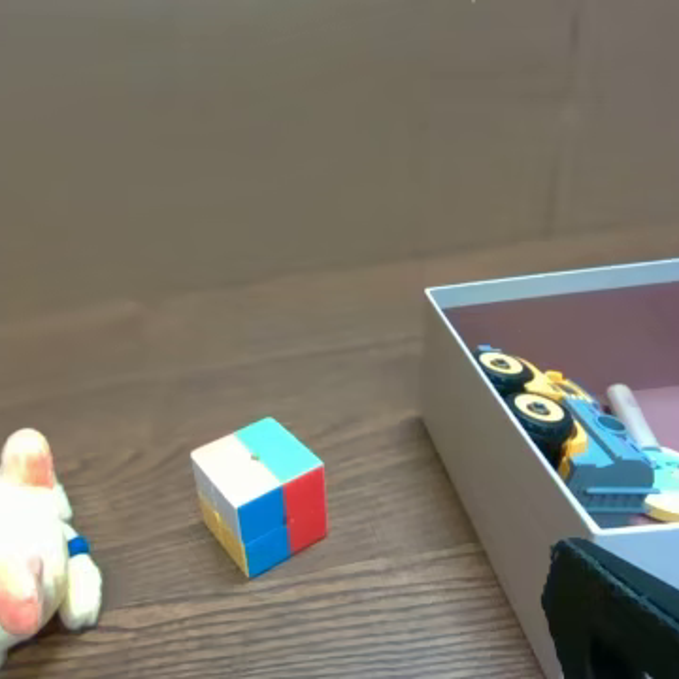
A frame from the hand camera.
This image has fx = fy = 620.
1. How far does the colour-block cube at (259, 472) sit to either side of the jaws?
For the colour-block cube at (259, 472): 0.5 cm right.
2. What is the remaining forward travel for the fingers to reach the colour-block cube at (259, 472)?
The colour-block cube at (259, 472): 16.4 cm.
